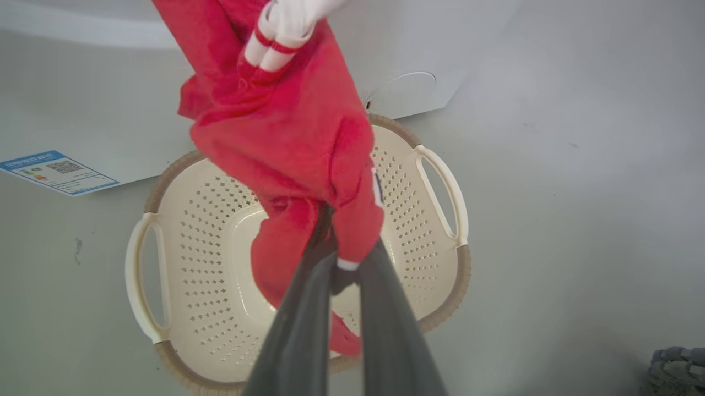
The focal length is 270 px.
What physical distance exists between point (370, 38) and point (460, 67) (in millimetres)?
157

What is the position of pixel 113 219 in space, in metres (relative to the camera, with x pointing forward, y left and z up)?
(0.393, 0.350, -0.042)

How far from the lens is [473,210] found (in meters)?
0.443

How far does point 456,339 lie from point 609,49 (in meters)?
0.764

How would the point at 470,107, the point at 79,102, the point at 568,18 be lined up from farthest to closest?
the point at 568,18
the point at 470,107
the point at 79,102

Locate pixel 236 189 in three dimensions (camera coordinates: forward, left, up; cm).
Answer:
(35.2, 14.8, 0.2)

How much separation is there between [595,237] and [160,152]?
66.6 cm

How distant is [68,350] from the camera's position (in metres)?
0.337

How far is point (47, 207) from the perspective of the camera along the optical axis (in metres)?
0.391

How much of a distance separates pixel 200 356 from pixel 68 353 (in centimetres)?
26.2

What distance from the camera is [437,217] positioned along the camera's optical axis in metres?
0.307

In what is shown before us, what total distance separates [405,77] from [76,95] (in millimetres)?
341

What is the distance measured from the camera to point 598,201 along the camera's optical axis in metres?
0.460

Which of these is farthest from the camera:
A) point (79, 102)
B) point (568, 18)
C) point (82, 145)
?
point (568, 18)

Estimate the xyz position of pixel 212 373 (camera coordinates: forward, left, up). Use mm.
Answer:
(228, 118, -155)

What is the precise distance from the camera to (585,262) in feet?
1.381

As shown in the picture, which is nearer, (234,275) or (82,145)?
(82,145)

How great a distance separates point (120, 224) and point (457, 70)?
0.528 meters

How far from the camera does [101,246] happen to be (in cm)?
38.0

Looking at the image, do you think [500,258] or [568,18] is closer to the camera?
[500,258]

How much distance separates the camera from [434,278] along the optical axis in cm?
31.2

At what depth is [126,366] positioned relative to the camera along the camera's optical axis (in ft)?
1.099
